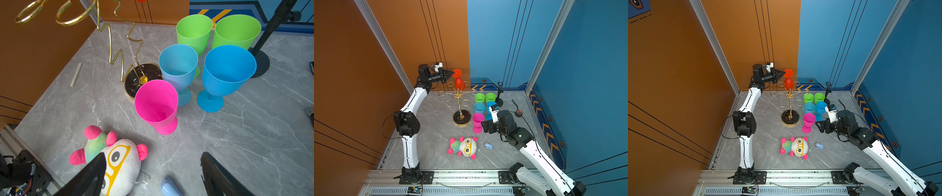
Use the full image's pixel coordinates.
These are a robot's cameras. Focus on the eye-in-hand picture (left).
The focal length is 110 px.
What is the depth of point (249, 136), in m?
0.285
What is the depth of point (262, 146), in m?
0.271
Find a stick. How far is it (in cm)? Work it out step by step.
Location: (76, 74)
Opposite edges: (71, 86), (81, 62)
Size in the image = √((81 - 71)² + (86 - 62)²) = 26 px
Physical size ≈ 13.1 cm
Distance from the camera = focal length × physical size / size in the image = 110 × 13.1 / 26 = 55.4 cm
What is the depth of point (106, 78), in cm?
49.5
